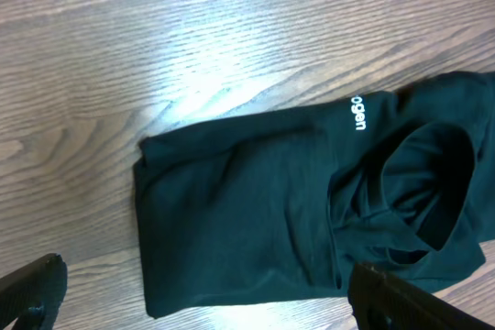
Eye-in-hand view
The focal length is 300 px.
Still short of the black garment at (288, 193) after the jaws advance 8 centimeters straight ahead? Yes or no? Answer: yes
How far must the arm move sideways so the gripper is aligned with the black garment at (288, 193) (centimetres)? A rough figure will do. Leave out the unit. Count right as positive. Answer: 7
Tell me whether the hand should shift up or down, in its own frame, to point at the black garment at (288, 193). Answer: down
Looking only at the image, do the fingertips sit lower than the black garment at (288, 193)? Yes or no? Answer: yes
